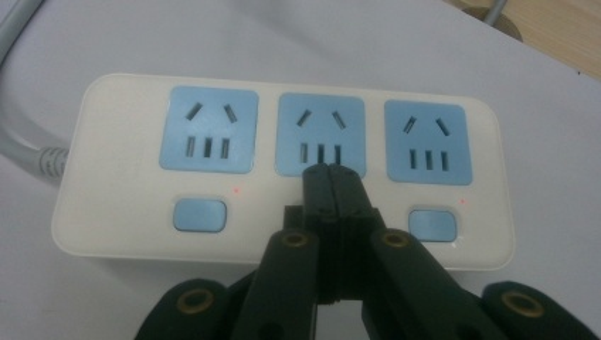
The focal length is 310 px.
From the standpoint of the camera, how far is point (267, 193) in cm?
11.1

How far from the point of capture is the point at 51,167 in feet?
0.386

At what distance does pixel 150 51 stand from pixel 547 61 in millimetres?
217

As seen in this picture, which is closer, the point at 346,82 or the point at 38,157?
the point at 38,157

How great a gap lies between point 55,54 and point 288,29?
0.386 feet

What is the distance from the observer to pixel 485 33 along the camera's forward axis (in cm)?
17.5

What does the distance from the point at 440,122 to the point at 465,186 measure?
0.027m

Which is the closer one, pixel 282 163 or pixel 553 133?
pixel 282 163

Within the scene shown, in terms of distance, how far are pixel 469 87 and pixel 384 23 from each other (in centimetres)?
5.8

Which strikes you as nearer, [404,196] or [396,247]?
[396,247]

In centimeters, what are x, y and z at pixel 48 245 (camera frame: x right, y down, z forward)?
(-10.5, 3.1, 12.8)

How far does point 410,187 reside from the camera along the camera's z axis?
0.377 ft

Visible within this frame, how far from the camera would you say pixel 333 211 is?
7.9cm

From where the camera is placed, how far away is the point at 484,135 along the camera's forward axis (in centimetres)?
12.3

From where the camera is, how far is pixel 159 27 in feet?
0.526

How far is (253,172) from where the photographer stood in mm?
112

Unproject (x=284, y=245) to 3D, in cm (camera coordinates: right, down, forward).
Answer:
(-0.3, 1.7, 7.0)
